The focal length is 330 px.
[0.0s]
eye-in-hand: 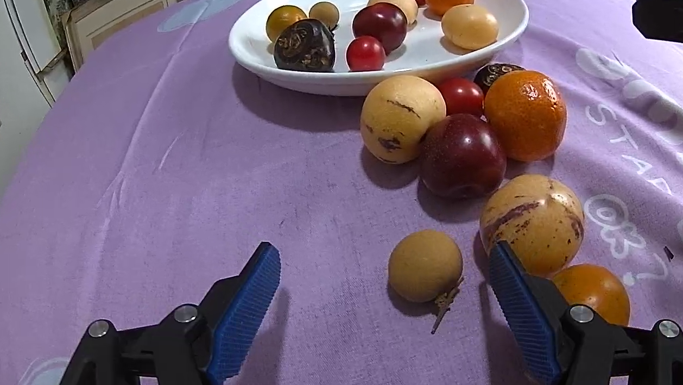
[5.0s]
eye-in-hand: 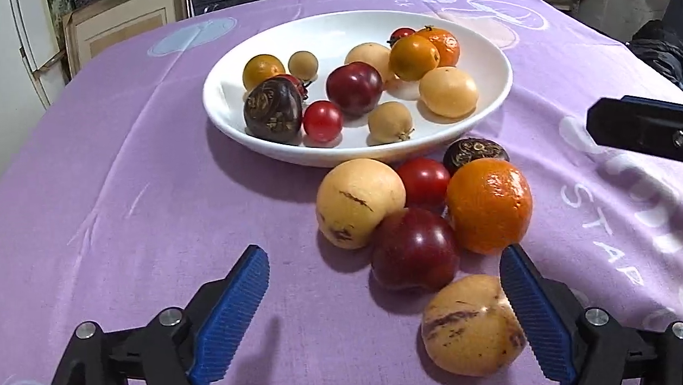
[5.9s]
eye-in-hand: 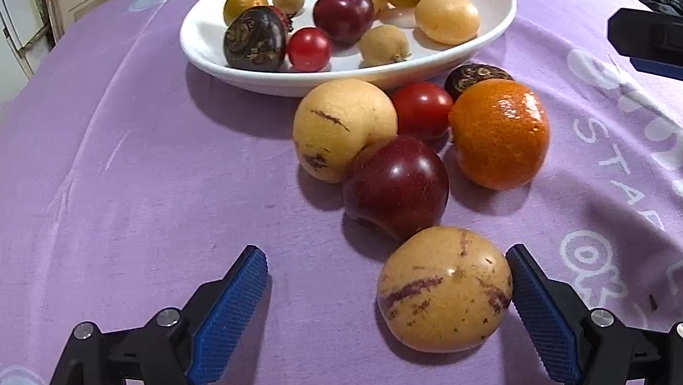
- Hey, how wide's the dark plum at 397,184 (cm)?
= 3.9
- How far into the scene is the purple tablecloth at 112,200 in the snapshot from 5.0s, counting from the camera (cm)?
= 19.7
